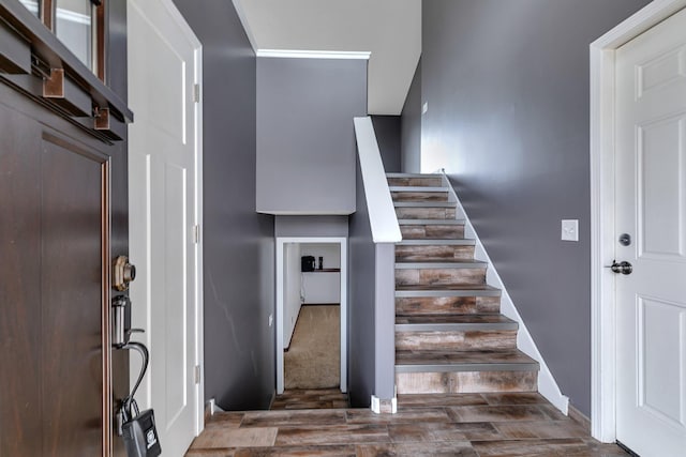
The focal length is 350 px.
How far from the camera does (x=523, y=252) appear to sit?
230 centimetres

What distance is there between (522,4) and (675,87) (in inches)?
54.4

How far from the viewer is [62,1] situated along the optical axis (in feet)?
2.43

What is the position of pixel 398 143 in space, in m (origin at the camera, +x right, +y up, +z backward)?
(1.32, 2.02, -8.27)

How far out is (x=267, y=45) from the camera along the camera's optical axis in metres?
5.37

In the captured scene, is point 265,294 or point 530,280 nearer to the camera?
point 530,280

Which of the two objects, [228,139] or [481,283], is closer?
[228,139]

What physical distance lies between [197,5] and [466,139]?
2542 millimetres

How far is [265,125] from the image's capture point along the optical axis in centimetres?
329

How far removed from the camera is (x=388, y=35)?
5223 mm

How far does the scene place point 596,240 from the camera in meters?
1.67

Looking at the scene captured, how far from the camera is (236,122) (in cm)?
258

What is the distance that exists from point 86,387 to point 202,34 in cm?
176

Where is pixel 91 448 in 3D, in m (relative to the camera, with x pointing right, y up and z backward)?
(-0.58, -0.51, -0.80)

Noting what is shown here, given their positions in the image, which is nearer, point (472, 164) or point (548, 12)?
point (548, 12)

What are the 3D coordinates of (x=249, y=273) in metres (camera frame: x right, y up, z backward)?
(-0.78, -0.37, -2.87)

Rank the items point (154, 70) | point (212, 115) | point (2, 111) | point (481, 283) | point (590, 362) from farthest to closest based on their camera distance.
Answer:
1. point (481, 283)
2. point (212, 115)
3. point (590, 362)
4. point (154, 70)
5. point (2, 111)

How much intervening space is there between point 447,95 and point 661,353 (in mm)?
3270

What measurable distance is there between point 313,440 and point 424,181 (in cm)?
302

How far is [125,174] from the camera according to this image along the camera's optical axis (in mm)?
1068

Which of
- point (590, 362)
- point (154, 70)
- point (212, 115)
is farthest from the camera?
point (212, 115)

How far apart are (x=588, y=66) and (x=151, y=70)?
6.54 feet

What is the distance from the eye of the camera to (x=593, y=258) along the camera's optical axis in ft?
5.52
